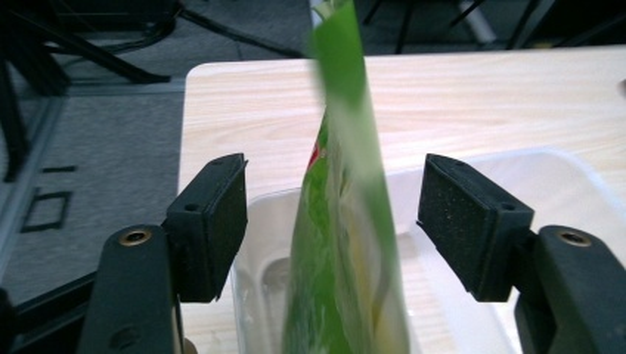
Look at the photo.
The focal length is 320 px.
Input: So how far away from us is the point at (x=167, y=30) in this picture?
Output: 129.1 cm
Input: Along the viewing direction, how far away is the container at pixel (x=561, y=177)?
Output: 21.9 cm
Input: How far from the camera would you say the point at (x=495, y=14) is?
Output: 143.6 cm
Input: Guess how far the point at (x=126, y=47) is from the lens.
Output: 121.6 cm
Input: what depth is the point at (x=112, y=18) at
Output: 117.7 cm
Input: Estimate depth: the point at (x=487, y=132).
Output: 34.3 cm
Input: Looking at this photo, what's the depth of the point at (x=124, y=101)?
Output: 111.1 cm
Input: Can you tell if the point at (x=236, y=129) is more than 70 cm away from the camera?
Output: nope
